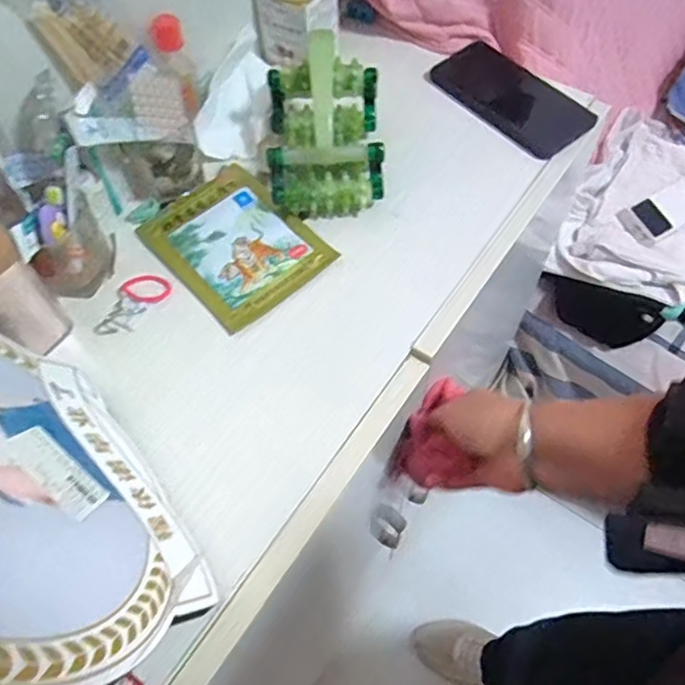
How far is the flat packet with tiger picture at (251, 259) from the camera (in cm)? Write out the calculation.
Edges: (188, 193), (287, 298)
Physical span ≈ 12.4 cm
Span in pixels = √((287 - 188)² + (298 - 193)²) = 144 px
Focal length ≈ 600 px
Depth = focal length · physical span / span in pixels = 600 · 12.4 / 144 = 51.7 cm
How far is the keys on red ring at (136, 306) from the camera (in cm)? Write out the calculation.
Edges: (97, 335), (160, 276)
Physical span ≈ 7.0 cm
Span in pixels = √((160 - 97)² + (335 - 276)²) = 86 px
Depth = focal length · physical span / span in pixels = 600 · 7.0 / 86 = 48.8 cm
